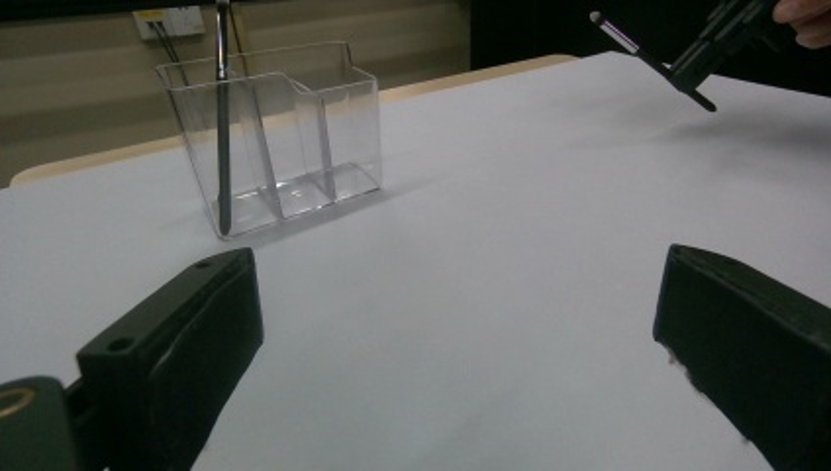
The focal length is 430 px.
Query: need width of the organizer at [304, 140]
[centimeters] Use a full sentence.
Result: The span of the organizer at [304, 140] from edge to edge is 12.6 cm.
